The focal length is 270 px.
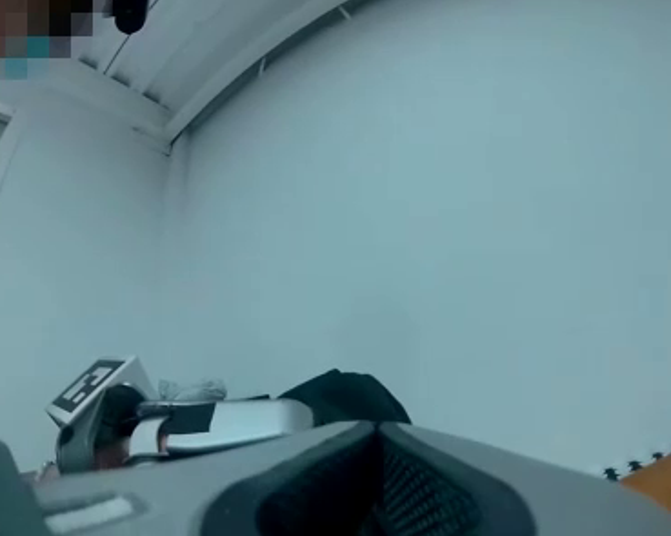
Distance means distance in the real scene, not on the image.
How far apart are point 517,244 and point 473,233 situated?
12.3 centimetres

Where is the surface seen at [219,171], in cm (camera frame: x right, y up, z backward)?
(-64.4, 52.8, -145.1)

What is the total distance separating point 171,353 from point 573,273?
1714mm

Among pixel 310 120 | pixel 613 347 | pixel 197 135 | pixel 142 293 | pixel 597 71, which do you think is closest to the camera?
pixel 613 347

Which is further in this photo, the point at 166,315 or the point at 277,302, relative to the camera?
the point at 166,315

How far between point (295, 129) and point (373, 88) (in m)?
0.39

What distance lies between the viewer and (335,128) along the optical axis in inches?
41.95

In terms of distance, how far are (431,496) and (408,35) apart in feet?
4.76

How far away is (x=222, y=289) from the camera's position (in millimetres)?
1202

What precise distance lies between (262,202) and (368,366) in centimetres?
81.8

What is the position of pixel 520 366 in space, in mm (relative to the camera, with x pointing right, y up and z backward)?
(453, -242, -557)

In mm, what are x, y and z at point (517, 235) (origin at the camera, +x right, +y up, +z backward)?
(477, 94, -630)

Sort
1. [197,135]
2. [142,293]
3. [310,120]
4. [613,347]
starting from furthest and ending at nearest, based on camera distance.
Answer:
1. [197,135]
2. [142,293]
3. [310,120]
4. [613,347]

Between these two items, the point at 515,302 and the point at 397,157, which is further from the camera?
the point at 397,157

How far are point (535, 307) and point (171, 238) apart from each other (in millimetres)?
1747

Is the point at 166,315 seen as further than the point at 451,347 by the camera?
Yes

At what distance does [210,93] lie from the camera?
150.8cm

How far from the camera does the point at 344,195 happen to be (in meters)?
0.96

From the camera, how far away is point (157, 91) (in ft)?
5.11

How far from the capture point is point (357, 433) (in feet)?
0.30

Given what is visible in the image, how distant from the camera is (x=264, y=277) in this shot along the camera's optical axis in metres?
1.08

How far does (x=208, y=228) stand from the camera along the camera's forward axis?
4.499 feet

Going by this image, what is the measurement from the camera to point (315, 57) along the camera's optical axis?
126.9 centimetres
